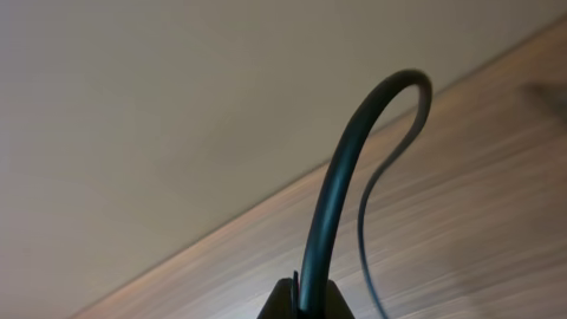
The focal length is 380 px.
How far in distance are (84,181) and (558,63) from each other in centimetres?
59.0

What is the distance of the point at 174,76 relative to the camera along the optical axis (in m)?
0.397

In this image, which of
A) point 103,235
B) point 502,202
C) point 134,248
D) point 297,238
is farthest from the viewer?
point 134,248

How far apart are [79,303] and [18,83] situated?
0.589m

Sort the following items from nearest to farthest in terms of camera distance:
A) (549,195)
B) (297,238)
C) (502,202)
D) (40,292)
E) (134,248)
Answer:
(549,195) → (502,202) → (297,238) → (134,248) → (40,292)

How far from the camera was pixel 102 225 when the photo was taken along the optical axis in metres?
0.592

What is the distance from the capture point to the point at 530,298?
0.353 m

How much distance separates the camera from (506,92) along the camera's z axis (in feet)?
1.442

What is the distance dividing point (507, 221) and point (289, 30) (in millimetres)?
301

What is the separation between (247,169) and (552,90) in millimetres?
391

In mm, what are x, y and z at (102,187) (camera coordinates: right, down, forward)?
(-238, 37, 519)

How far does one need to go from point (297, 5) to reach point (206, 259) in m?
0.455

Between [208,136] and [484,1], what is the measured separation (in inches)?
13.73

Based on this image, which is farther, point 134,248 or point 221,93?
point 134,248

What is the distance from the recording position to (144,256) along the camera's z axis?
2.294ft

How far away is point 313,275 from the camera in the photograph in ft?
0.252

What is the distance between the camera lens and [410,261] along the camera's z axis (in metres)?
0.440

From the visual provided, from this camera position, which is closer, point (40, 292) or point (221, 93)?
point (221, 93)

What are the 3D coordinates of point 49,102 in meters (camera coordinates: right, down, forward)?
(-0.232, -0.057, 0.394)

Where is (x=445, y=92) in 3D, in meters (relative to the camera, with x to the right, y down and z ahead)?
(0.214, -0.088, 0.490)

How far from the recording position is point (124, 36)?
0.350 meters

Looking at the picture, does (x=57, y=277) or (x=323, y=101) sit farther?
(x=57, y=277)

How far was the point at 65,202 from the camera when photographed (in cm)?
53.2
